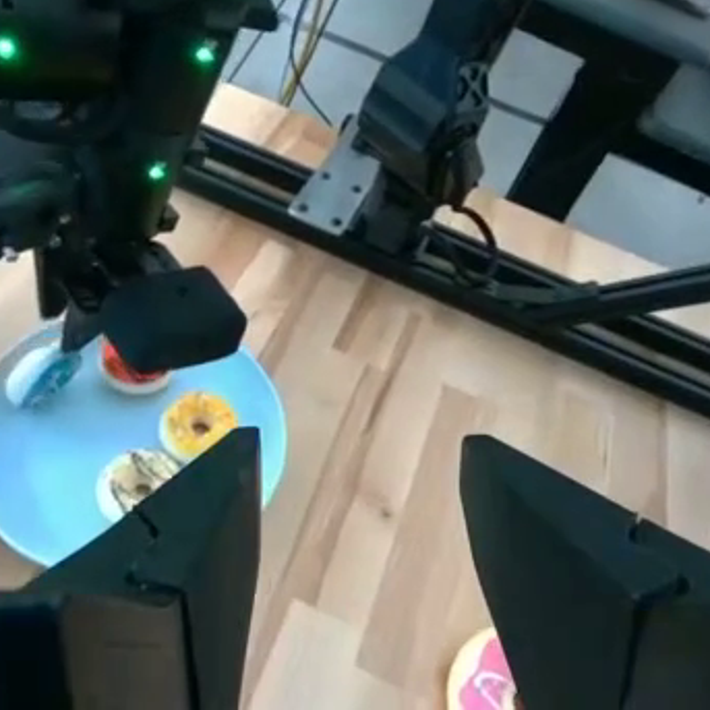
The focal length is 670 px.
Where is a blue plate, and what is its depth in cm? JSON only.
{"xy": [36, 452], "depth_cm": 39.0}
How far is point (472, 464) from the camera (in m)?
0.102
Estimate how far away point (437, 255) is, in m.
0.583
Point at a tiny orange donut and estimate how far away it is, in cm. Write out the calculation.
Position in the image: (201, 421)
Edges: (166, 446), (224, 399)
Apparent size = √((224 - 166)² + (446 - 399)²) = 75 px
True size ≈ 4.6 cm
Depth = focal length · true size / apparent size = 670 · 4.6 / 75 = 41.1 cm
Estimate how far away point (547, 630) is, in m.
0.079
